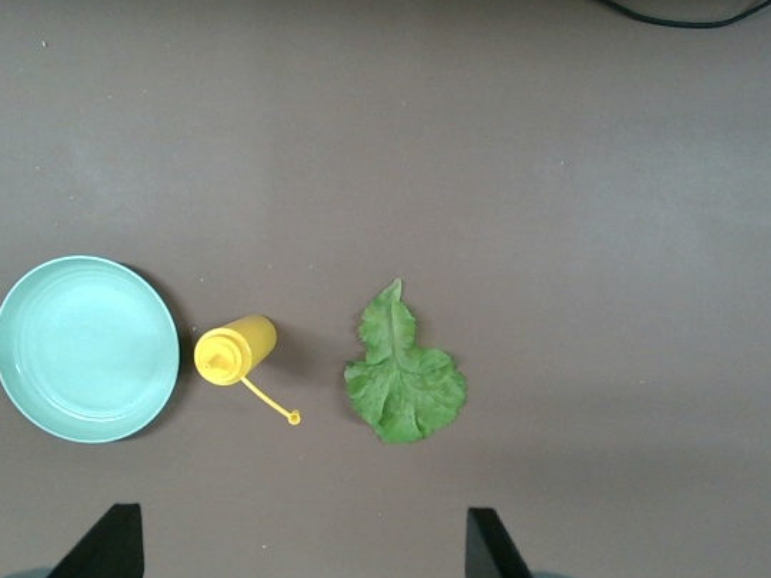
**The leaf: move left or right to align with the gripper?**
Left

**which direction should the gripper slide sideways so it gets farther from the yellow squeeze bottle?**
Right

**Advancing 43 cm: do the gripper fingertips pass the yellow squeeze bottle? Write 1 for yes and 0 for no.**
1

